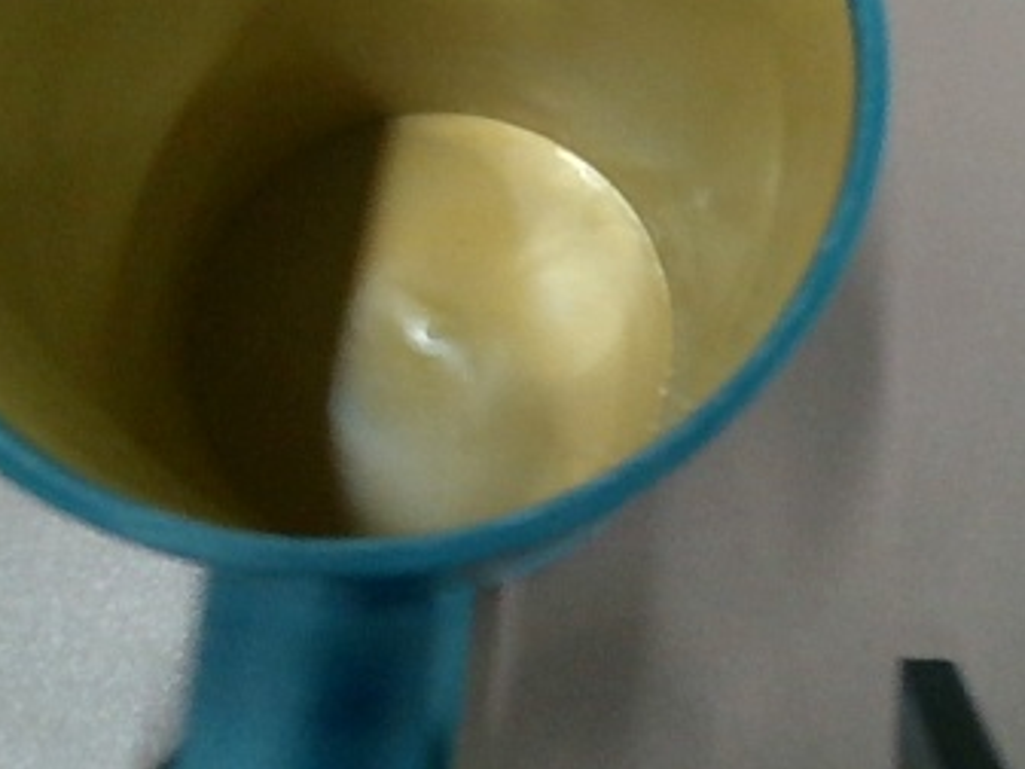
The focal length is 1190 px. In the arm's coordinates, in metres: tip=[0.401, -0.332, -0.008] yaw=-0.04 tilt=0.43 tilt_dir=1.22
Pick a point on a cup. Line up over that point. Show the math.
Cup: pixel (343, 59)
Spot straight below the gripper: (606, 695)
Error right in the picture ≈ -0.038 m
Error up in the picture ≈ 0.084 m
Picture right, in the arm's axes = (cos(yaw), sin(yaw)) = (cos(-0.04), sin(-0.04)) = (0.999, -0.040)
Picture up, in the arm's axes = (-sin(yaw), cos(yaw)) = (0.040, 0.999)
Move = error right × picture right + error up × picture up = -0.038 × (0.999, -0.040) + 0.084 × (0.040, 0.999) = (-0.035, 0.085) m
New position = tip + move = (0.401, -0.332) + (-0.035, 0.085) = (0.366, -0.247) m
Length of the move = √((-0.035)² + 0.085²) = 0.092 m
Lined up before the move (within 0.02 m)? 0.092 ≥ 0.02, so no
